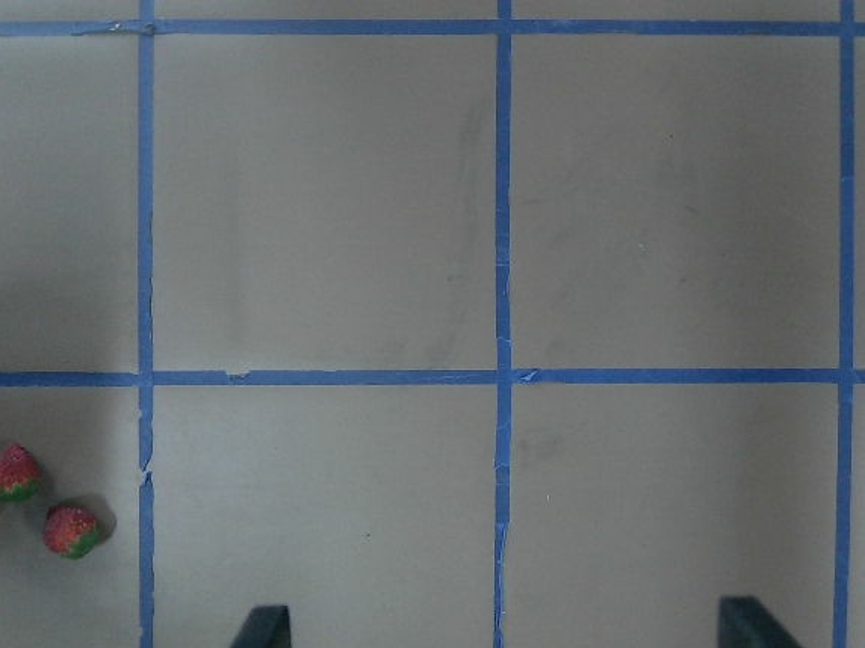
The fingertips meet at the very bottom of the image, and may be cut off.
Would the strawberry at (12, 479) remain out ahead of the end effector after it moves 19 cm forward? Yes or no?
Yes.
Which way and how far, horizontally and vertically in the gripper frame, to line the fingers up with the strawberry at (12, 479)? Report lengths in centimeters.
29.4 cm left, 4.6 cm down.
